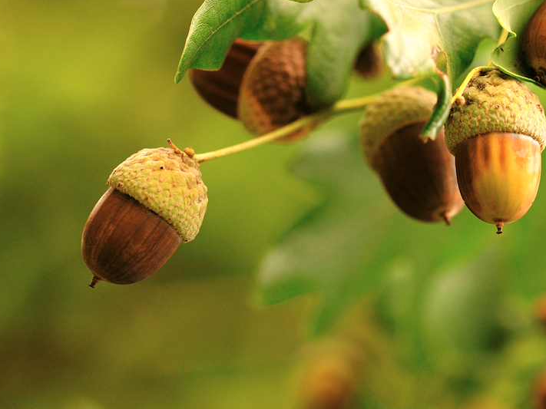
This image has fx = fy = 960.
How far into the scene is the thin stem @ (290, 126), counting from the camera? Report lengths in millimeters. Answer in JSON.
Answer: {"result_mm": 193}
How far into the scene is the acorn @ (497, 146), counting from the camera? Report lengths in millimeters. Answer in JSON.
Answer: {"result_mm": 162}
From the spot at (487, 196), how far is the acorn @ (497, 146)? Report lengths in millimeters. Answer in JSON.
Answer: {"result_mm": 9}
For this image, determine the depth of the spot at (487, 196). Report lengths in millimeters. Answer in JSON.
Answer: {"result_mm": 162}
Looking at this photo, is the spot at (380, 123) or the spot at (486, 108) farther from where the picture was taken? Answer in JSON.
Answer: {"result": "spot at (380, 123)"}
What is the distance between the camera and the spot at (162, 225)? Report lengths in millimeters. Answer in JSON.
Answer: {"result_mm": 177}
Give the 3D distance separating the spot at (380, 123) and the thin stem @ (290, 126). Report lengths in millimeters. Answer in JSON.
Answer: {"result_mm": 19}
